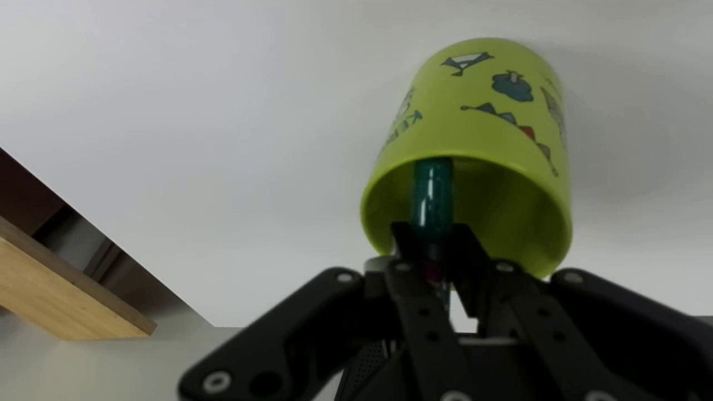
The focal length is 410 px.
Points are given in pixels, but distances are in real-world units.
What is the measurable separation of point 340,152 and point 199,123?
0.370 ft

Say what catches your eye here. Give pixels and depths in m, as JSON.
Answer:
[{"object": "white table", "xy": [195, 140], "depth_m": 0.328}, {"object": "yellow-green cup", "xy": [501, 128], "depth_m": 0.159}, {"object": "dark green marker", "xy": [432, 191], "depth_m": 0.157}]

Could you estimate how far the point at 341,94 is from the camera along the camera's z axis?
0.26 metres

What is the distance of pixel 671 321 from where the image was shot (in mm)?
100

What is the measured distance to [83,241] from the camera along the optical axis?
1.49 meters

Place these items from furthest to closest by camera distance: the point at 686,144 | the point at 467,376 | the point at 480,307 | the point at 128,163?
the point at 128,163 → the point at 686,144 → the point at 480,307 → the point at 467,376

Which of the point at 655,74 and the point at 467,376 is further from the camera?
the point at 655,74

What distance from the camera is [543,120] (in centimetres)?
17.3

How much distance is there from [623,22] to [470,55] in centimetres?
6.7

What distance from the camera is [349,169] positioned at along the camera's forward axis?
0.993ft

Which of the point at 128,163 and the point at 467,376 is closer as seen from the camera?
the point at 467,376

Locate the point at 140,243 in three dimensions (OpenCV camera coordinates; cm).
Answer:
(-26.5, 5.0, 49.6)

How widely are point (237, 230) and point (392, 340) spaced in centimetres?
32.7

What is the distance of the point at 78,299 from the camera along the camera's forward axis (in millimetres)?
919

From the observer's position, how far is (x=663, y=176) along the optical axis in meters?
0.23

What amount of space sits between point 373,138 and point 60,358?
1311mm

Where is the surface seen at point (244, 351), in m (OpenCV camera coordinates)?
(-0.025, 0.033, 0.091)

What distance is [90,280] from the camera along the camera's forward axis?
0.91m
